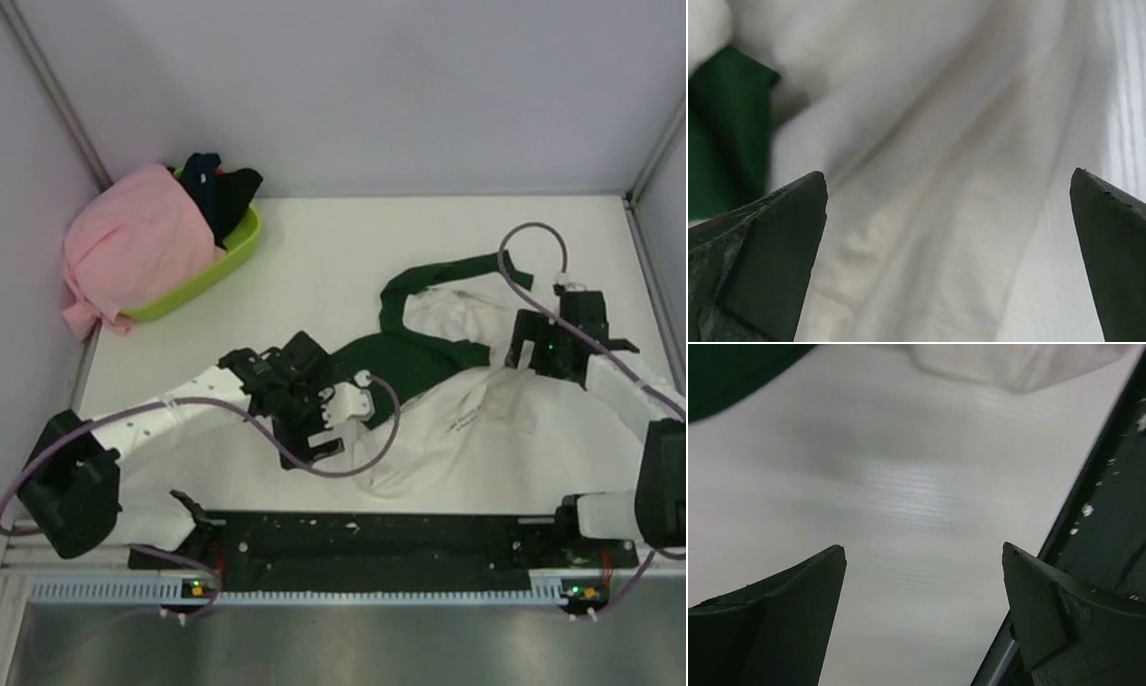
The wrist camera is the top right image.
Prompt: The gripper needs to line up with the green sleeve near 701,141; what side-to-side move does that take? A rough figure will do.
Response: Should be 4 in left.

Prompt: So how far away from us is the green sleeve near 701,141 in this picture? A rough figure will do.
Response: Approximately 6 in.

